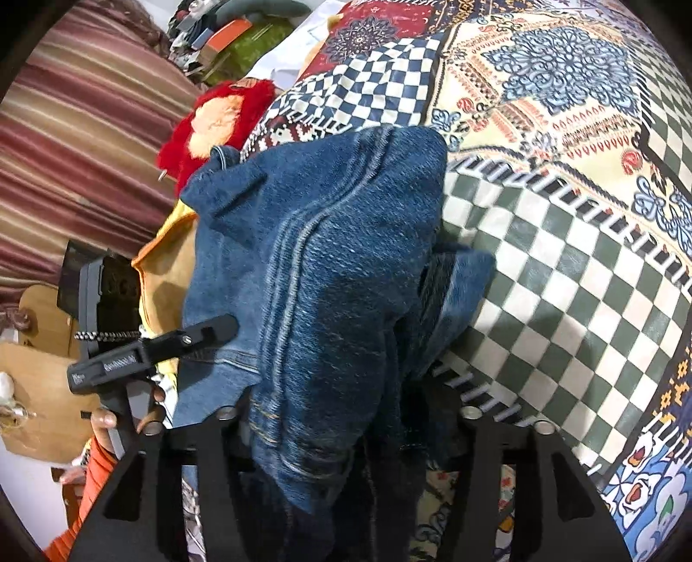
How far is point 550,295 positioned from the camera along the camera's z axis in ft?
0.320

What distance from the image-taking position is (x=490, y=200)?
0.121 meters

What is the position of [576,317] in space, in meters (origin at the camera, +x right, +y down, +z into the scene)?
(0.103, 0.012, 0.088)

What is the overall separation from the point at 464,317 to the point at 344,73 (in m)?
0.259

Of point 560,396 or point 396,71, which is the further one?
point 396,71

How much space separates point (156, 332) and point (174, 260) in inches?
3.87

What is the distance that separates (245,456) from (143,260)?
290mm

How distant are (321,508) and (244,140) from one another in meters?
0.497

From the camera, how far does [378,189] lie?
6.8cm

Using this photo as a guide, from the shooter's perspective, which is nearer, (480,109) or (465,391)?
(465,391)

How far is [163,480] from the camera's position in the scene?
0.152 ft

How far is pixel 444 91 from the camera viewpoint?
0.160 meters

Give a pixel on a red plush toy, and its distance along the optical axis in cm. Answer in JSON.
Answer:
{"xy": [212, 126], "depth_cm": 37.4}

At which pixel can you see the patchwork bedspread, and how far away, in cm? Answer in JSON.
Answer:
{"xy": [562, 242], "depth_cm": 9.4}

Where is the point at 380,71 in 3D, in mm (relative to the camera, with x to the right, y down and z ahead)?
(30, -211, 188)

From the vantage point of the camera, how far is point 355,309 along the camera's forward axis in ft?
0.215

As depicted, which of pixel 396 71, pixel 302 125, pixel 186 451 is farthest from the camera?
pixel 302 125

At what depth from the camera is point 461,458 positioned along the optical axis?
62mm

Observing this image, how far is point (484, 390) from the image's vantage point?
108 millimetres
